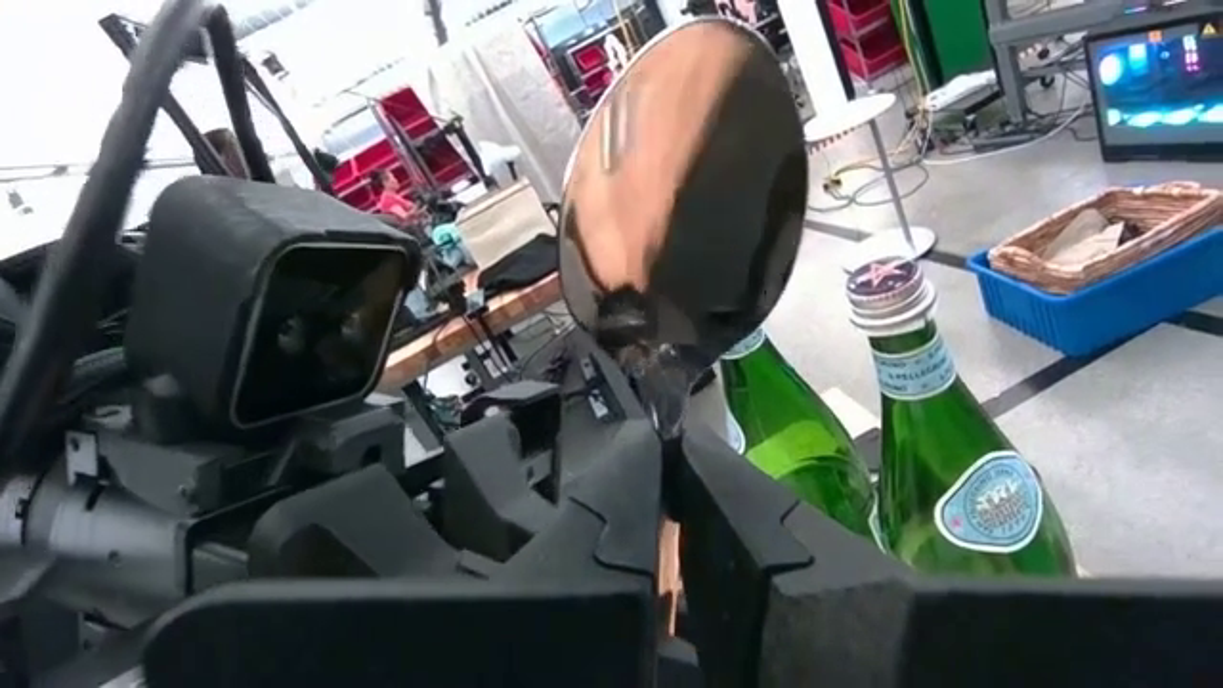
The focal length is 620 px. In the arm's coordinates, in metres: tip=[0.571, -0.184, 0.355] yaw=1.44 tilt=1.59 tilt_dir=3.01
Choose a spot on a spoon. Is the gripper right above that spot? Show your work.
Spoon: at (681, 192)
Where the gripper would land: (668, 447)
Gap right in the image ≈ 0.020 m
Gap up in the image ≈ 0.009 m
Image right, in the arm's axes = (cos(yaw), sin(yaw)) = (cos(1.44), sin(1.44)) = (0.130, 0.991)
Image up, in the arm's axes = (-sin(yaw), cos(yaw)) = (-0.991, 0.130)
Move = gap right * image right + gap up * image up = 0.020 * (0.130, 0.991) + 0.009 * (-0.991, 0.130) = (-0.006, 0.021) m
New position = tip + move = (0.571, -0.184) + (-0.006, 0.021) = (0.565, -0.163) m
Length of the move = sqrt((-0.006)^2 + 0.021^2) = 0.022 m
Lined up (within 0.02 m)? 0.022 >= 0.02, so no
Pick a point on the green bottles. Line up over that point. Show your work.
Green bottles: at (948, 469)
Where the gripper would land: (668, 447)
Gap right in the image ≈ 0.080 m
Gap up in the image ≈ 0.128 m (measured in the arm's xy plane; from this camera angle, the point appears below the landing spot)
Image right, in the arm's axes = (cos(yaw), sin(yaw)) = (cos(1.44), sin(1.44)) = (0.130, 0.991)
Image up, in the arm's axes = (-sin(yaw), cos(yaw)) = (-0.991, 0.130)
Move = gap right * image right + gap up * image up = 0.080 * (0.130, 0.991) + 0.128 * (-0.991, 0.130) = (-0.116, 0.096) m
New position = tip + move = (0.571, -0.184) + (-0.116, 0.096) = (0.455, -0.088) m
Length of the move = sqrt((-0.116)^2 + 0.096^2) = 0.151 m
Lined up before the move (within 0.02 m)? 0.151 >= 0.02, so no
